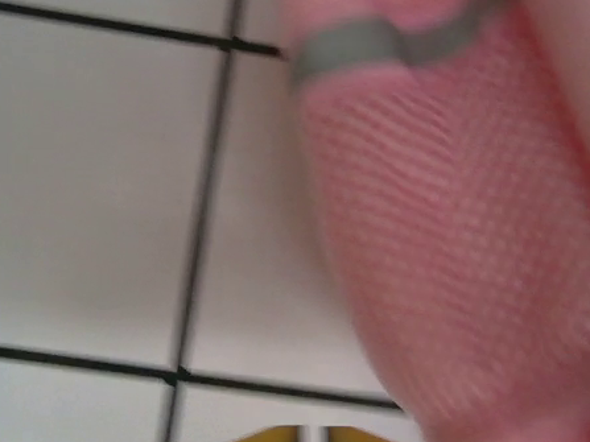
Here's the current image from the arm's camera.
| pixel (163, 202) observed depth (cm) | 15.4 |
| pixel (343, 319) camera depth (cm) | 15.1 |
| Euclidean pixel (343, 319)–pixel (156, 197) (cm) | 6.5 |
| lens-to-pixel (156, 197) distance (cm) | 15.4 |
| camera-to-pixel (91, 401) distance (cm) | 14.3 |
| pixel (86, 132) observed depth (cm) | 15.6 |
